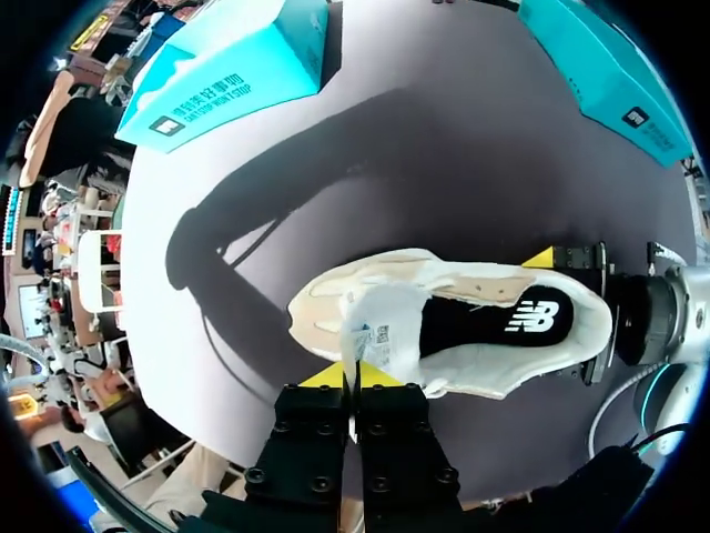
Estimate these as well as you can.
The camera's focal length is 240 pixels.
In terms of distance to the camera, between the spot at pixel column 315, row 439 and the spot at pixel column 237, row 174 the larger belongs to the spot at pixel column 237, row 174.
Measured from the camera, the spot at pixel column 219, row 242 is 29.1 centimetres away.
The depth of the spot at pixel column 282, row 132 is 26.4 centimetres.
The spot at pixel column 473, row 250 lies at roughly 21.9 centimetres from the camera.
